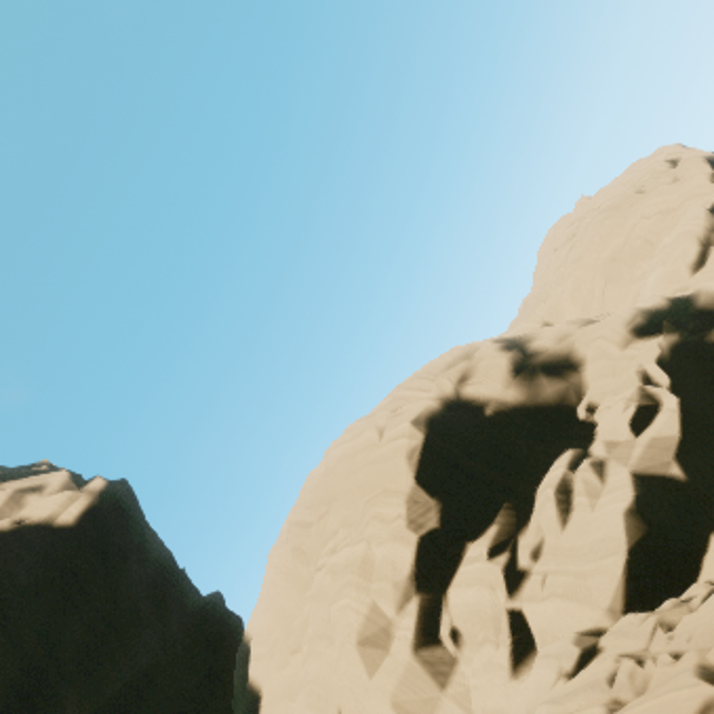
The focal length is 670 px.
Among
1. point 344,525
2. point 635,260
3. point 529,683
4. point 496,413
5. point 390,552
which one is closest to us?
point 529,683

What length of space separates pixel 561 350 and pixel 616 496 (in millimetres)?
9260

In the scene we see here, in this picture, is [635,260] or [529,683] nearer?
[529,683]

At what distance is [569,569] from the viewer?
14.9 metres

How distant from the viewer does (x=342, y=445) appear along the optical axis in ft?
73.0

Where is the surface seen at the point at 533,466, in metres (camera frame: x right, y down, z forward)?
(4.92, 3.23, 19.50)

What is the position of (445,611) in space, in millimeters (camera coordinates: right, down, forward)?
(2043, 6095, 15669)

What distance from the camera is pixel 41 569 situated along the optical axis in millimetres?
28134

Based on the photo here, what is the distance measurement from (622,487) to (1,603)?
2327 centimetres

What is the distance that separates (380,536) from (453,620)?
2.79 m

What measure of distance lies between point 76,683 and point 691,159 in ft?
136

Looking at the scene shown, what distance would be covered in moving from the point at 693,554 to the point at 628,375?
7.27m

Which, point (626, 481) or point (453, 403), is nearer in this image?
point (626, 481)

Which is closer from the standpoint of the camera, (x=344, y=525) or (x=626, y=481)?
(x=626, y=481)

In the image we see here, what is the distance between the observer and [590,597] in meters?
14.2

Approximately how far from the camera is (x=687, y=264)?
29.9m

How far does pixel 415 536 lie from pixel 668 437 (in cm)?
756

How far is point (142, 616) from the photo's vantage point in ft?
94.7

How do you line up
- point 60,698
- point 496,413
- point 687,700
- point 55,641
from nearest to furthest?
point 687,700 → point 496,413 → point 60,698 → point 55,641

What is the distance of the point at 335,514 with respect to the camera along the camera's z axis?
19.6 meters

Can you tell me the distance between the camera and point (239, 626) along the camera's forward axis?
32387 millimetres

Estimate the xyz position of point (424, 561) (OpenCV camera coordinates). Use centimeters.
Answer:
(160, 509, 1634)

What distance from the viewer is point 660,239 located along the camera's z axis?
37245 millimetres
